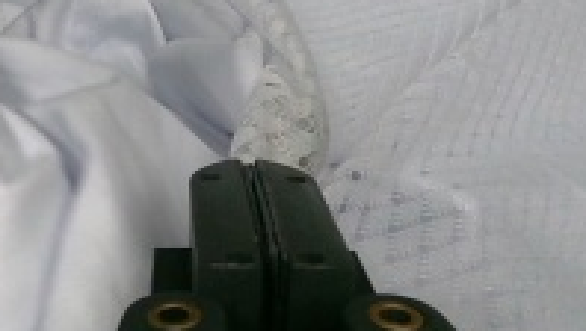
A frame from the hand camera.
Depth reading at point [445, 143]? 0.248 meters
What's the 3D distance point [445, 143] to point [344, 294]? 0.172 meters
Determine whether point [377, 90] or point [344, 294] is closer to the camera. point [344, 294]
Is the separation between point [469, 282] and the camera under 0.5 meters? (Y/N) Y
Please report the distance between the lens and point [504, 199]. 0.242 meters
